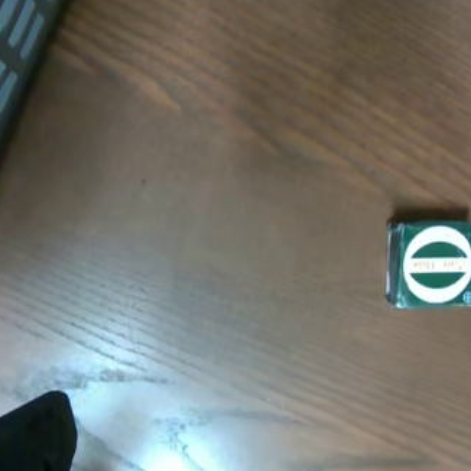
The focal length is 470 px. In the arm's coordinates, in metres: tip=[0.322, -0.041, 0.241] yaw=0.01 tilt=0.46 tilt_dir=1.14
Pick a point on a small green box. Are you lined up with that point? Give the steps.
Small green box: pixel (432, 246)
Spot straight below the gripper: (222, 286)
Gap right in the picture ≈ 0.149 m
Gap up in the picture ≈ 0.032 m
Picture right, in the arm's axes = (cos(yaw), sin(yaw)) = (cos(0.01), sin(0.01)) = (1.000, 0.010)
Picture up, in the arm's axes = (-sin(yaw), cos(yaw)) = (-0.010, 1.000)
Move = gap right × picture right + gap up × picture up = 0.149 × (1.000, 0.010) + 0.032 × (-0.010, 1.000) = (0.149, 0.033) m
New position = tip + move = (0.322, -0.041) + (0.149, 0.033) = (0.471, -0.008) m
Length of the move = √(0.149² + 0.033²) = 0.153 m
Lined up (within 0.02 m)? 0.153 ≥ 0.02, so no
